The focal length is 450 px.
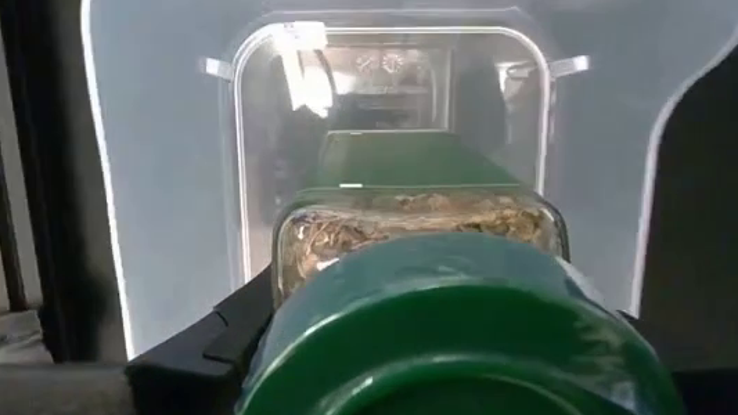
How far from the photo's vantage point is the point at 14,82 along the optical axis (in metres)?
0.155

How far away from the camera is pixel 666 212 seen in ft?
0.626

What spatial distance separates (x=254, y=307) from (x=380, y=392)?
0.115 feet

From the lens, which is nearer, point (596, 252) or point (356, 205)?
point (356, 205)

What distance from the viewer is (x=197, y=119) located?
0.176 m

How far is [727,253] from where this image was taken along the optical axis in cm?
19.5

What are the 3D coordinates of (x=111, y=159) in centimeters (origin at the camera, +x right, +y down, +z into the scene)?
(-10.4, -1.9, 17.6)

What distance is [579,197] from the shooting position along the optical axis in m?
0.188

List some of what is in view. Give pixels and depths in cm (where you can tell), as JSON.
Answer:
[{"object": "green lid", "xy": [441, 325], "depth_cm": 4.8}, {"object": "clear tray", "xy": [171, 152]}]

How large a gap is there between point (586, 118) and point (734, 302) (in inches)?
4.23

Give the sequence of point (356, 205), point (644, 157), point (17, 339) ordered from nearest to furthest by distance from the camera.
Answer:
point (356, 205)
point (17, 339)
point (644, 157)

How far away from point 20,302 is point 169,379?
0.580ft

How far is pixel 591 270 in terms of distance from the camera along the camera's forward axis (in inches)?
7.67

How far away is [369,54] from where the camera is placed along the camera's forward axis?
0.171 meters

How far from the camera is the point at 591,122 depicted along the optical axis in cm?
18.2

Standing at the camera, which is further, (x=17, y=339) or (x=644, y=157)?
(x=644, y=157)

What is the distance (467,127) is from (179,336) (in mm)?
142

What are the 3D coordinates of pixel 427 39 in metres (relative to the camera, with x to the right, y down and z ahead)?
(0.022, -0.064, 0.170)
